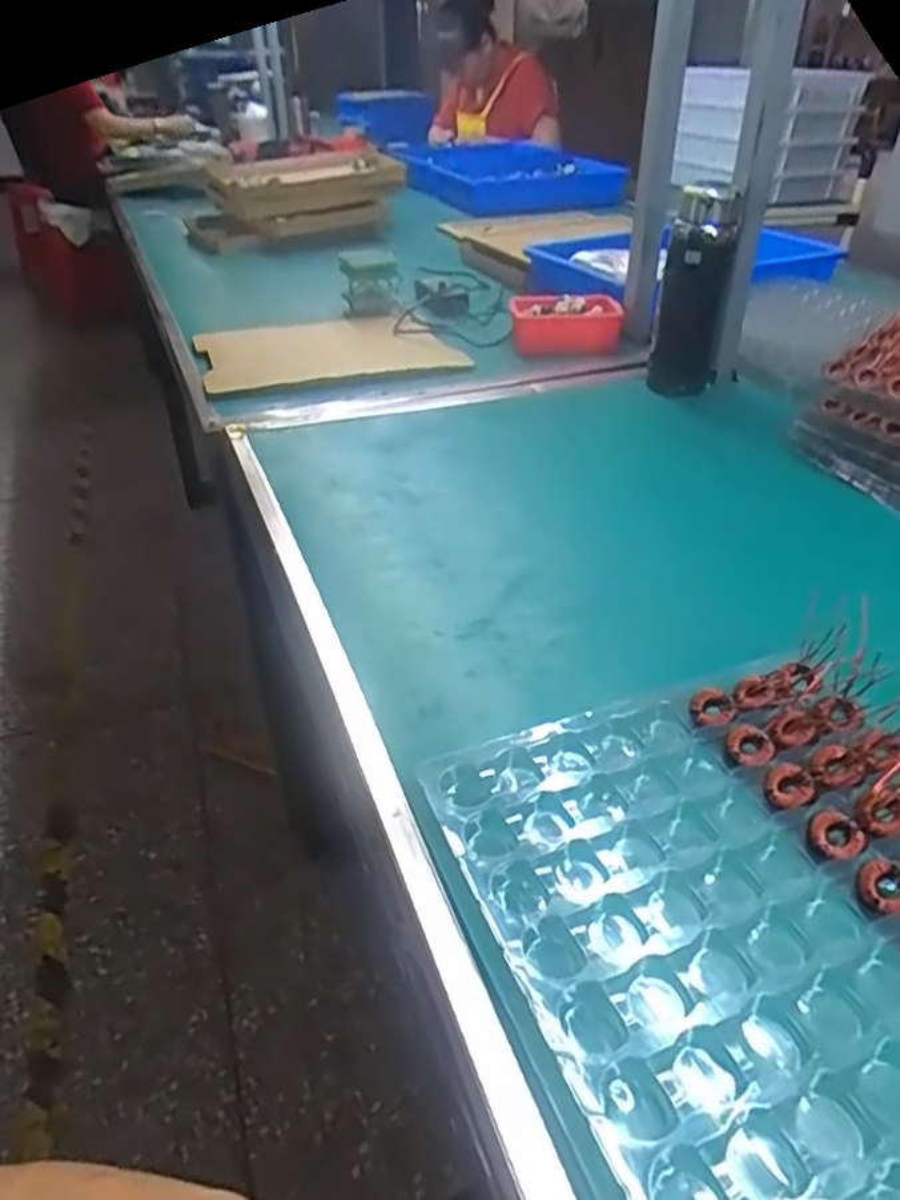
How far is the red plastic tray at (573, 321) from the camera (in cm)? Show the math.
Opposite edges: (511, 325), (622, 323)
Physical size ≈ 16.7 cm
Apparent size = sqrt((622 - 511)^2 + (325 - 323)^2) = 111 px
Focal length ≈ 780 px
Distance from the camera = focal length * physical size / apparent size = 780 * 16.7 / 111 = 117.4 cm
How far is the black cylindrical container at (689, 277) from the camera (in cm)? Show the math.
Opposite edges: (713, 184), (674, 397)
Physical size ≈ 25.6 cm
Apparent size = sqrt((713 - 674)^2 + (397 - 184)^2) = 217 px
Distance from the camera = focal length * physical size / apparent size = 780 * 25.6 / 217 = 92.0 cm
